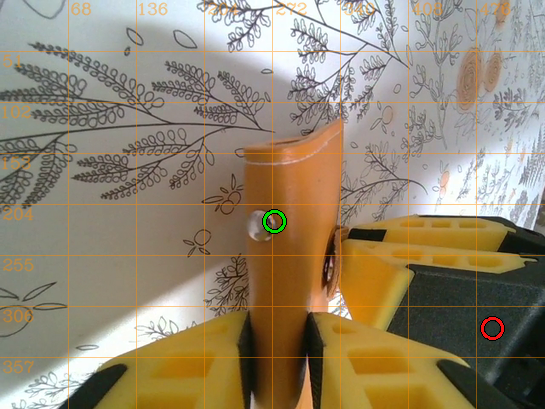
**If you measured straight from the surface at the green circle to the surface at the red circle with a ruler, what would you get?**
approximately 0.074 m

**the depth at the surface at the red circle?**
approximately 0.095 m

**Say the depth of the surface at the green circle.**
approximately 0.075 m

